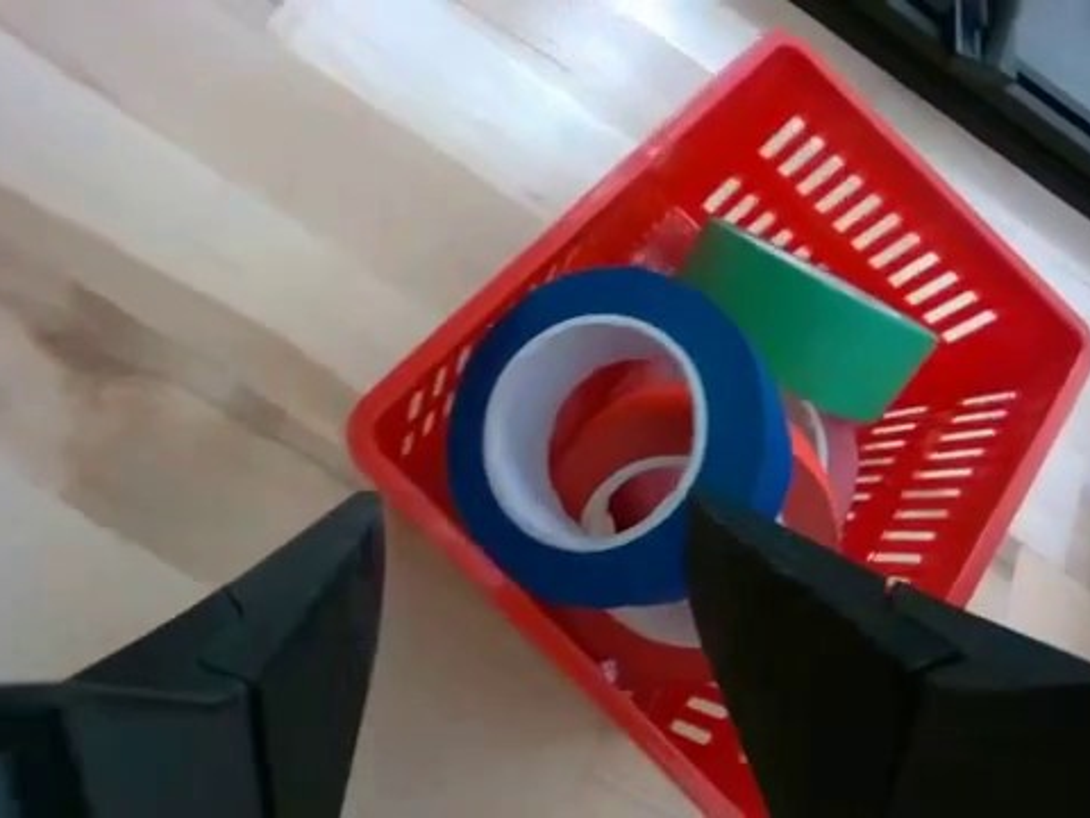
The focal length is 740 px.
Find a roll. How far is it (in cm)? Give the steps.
Location: (843, 351)
Edge pixels: (687, 262), (902, 385)
Apparent size = sqrt((902 - 687)^2 + (385 - 262)^2) = 248 px
Actual size ≈ 5.5 cm
Distance from the camera = focal length * actual size / apparent size = 740 * 5.5 / 248 = 16.4 cm
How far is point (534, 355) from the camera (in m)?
0.14
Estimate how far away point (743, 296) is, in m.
0.16
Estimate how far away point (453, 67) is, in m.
0.22
